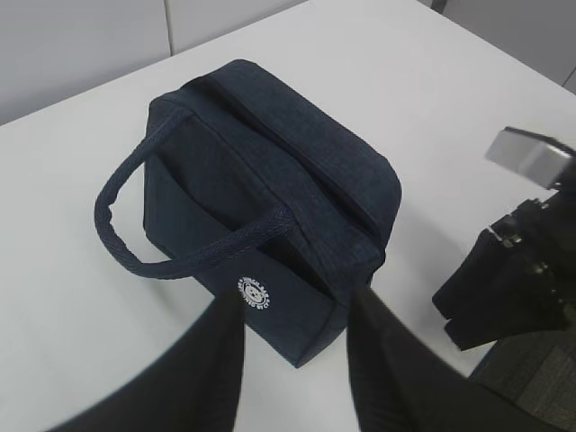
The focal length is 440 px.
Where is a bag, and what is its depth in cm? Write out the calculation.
Position in the image: (271, 180)
Edges: (143, 139), (374, 272)
Size in the image = √((374 − 143)² + (272 − 139)²) = 267 px
Actual size ≈ 19.5 cm
Distance from the camera = focal length × actual size / size in the image = 440 × 19.5 / 267 = 32.1 cm
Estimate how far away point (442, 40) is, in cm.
75.6
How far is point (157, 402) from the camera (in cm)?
6.9
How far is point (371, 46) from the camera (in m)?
0.728
